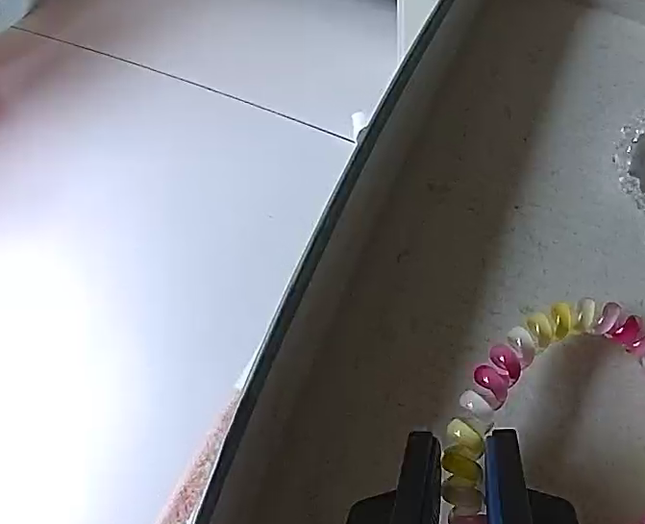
farther-by pixel (224, 198) vs pixel (576, 228): 711 mm
pixel (147, 386) distance from lens: 772 mm
closest between pixel (410, 31) and pixel (331, 461): Pixel (331, 461)
estimated 3D distance, pixel (576, 228) to pixel (502, 372): 54 mm
